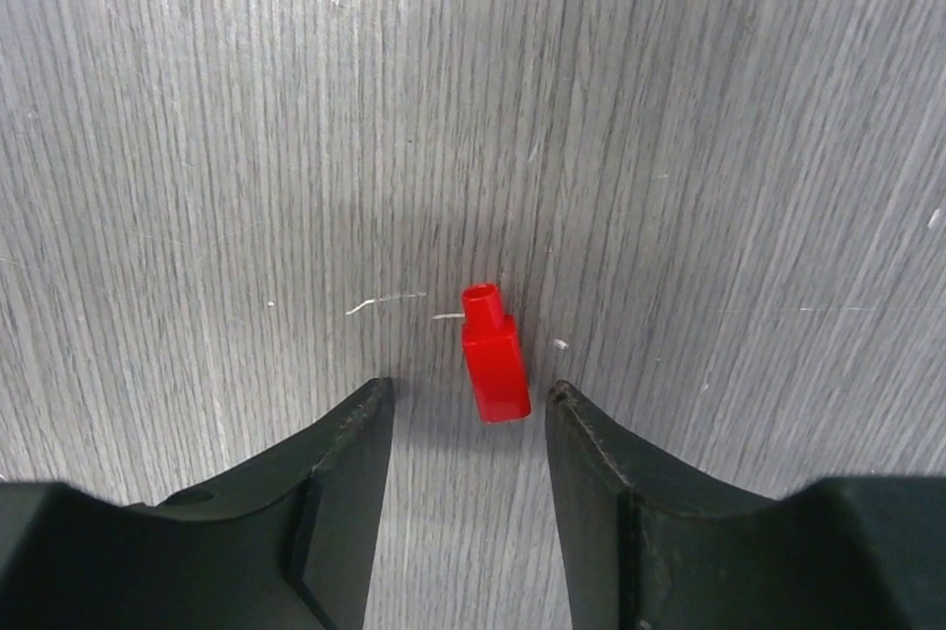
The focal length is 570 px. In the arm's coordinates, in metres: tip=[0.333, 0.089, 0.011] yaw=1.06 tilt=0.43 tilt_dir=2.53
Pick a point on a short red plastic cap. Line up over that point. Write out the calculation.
Short red plastic cap: at (493, 353)
Where the gripper would land: (465, 387)
Gap right in the picture ≈ 0.007 m
Gap up in the picture ≈ 0.016 m
Picture right, in the arm's axes = (cos(yaw), sin(yaw)) = (cos(1.06), sin(1.06)) = (0.489, 0.872)
Picture up, in the arm's axes = (-sin(yaw), cos(yaw)) = (-0.872, 0.489)
Move = gap right · picture right + gap up · picture up = 0.007 · (0.489, 0.872) + 0.016 · (-0.872, 0.489) = (-0.011, 0.014) m
New position = tip + move = (0.333, 0.089) + (-0.011, 0.014) = (0.322, 0.103) m
Distance to move = √((-0.011)² + 0.014²) = 0.018 m
Already lined up (within 0.02 m)? 0.018 < 0.02, so yes
